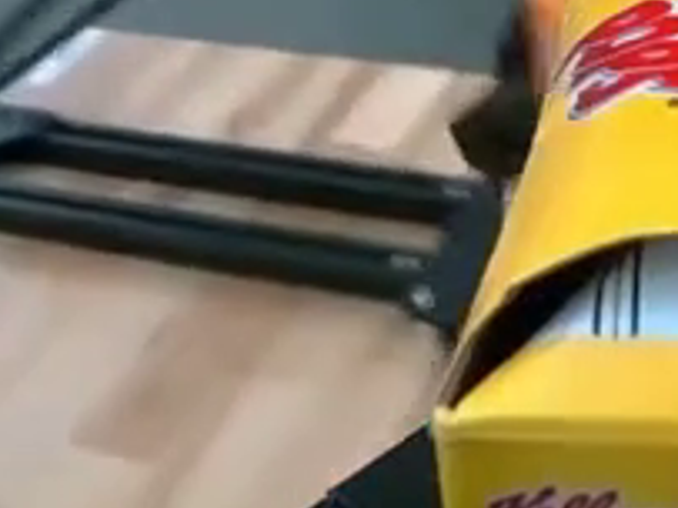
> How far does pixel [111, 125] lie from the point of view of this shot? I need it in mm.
about 673 millimeters
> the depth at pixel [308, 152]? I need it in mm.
about 614 millimeters
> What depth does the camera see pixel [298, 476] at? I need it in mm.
about 451 millimeters
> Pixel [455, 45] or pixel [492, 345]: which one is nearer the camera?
pixel [492, 345]
